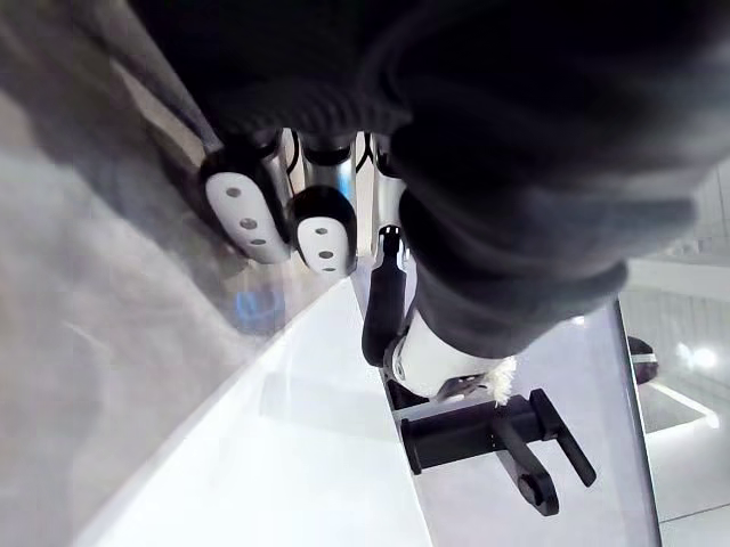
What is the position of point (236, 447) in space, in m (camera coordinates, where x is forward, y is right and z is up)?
(0.119, -0.047, -0.055)

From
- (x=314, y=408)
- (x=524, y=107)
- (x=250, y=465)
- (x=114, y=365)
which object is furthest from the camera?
(x=314, y=408)

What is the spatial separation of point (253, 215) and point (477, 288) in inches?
2.75

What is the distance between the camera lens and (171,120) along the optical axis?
0.089 m

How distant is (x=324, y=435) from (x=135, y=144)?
175 mm

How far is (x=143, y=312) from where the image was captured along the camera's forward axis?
0.278ft

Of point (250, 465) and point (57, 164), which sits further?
point (250, 465)

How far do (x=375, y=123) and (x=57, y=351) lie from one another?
69 millimetres

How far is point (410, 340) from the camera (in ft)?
0.329

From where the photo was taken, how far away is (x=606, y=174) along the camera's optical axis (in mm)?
48

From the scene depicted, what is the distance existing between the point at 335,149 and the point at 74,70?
0.054 meters

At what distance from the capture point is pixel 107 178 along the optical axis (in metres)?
0.072

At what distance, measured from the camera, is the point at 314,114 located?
0.199 feet

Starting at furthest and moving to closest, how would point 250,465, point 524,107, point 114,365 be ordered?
point 250,465 > point 114,365 > point 524,107

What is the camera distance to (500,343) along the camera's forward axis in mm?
83

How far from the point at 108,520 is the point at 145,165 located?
75 millimetres

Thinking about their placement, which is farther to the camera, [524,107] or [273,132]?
[273,132]

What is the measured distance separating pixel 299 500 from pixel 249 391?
0.069 m

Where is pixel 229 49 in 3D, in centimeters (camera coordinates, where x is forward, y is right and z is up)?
(4.9, -2.0, 3.3)

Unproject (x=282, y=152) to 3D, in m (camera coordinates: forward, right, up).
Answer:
(0.094, -0.025, 0.036)

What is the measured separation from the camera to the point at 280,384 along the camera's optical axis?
16.3cm

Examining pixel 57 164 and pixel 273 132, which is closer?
pixel 57 164

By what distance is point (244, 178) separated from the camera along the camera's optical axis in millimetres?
89
